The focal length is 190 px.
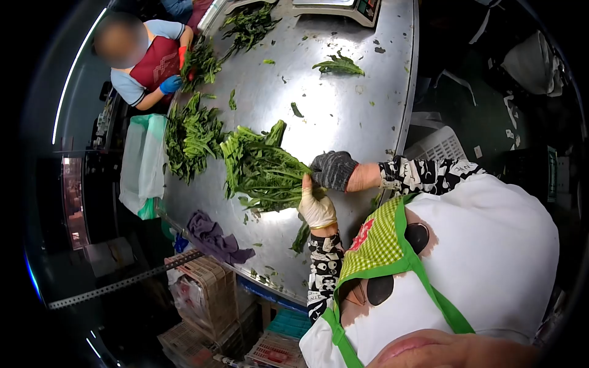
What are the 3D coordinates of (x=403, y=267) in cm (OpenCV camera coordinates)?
(12.0, 10.0, 19.3)

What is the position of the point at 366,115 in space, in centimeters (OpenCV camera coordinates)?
(18.2, -20.9, 50.5)

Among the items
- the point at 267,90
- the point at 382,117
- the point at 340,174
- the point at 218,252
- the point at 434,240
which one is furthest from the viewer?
the point at 218,252

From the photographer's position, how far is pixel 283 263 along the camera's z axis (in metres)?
0.62

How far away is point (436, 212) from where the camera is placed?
205 mm

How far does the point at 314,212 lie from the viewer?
38.6 cm

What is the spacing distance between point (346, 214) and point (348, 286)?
289mm

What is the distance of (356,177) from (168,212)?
0.95 metres

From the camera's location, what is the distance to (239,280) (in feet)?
3.62

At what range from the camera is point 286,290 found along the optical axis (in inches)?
24.01

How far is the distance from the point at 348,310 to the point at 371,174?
24.9 cm

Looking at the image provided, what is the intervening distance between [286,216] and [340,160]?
325 mm

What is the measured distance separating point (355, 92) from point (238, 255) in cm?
69.9

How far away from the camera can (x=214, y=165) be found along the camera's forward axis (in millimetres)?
678

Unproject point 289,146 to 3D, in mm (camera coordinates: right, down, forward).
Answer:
(-50, -124, 584)

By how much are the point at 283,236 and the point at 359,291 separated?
0.40 m

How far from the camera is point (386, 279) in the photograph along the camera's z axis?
0.20 m

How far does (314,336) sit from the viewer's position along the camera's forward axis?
0.875ft

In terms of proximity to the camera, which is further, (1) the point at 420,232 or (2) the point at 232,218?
(2) the point at 232,218

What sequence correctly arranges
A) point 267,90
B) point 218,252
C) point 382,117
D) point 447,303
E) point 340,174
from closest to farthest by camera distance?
point 447,303, point 340,174, point 382,117, point 267,90, point 218,252

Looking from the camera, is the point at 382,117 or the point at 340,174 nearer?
the point at 340,174

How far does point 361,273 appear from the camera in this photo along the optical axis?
22.7 centimetres
